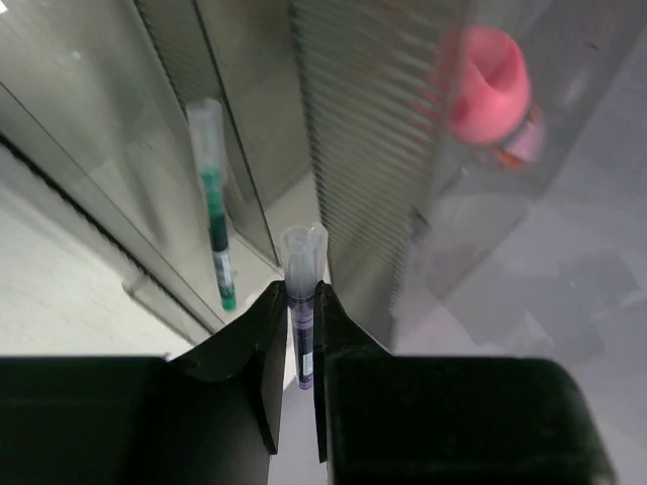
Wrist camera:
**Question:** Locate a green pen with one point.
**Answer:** (214, 222)

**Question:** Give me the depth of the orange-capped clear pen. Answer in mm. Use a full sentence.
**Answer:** I'd need a view that shows the orange-capped clear pen, and this one doesn't.

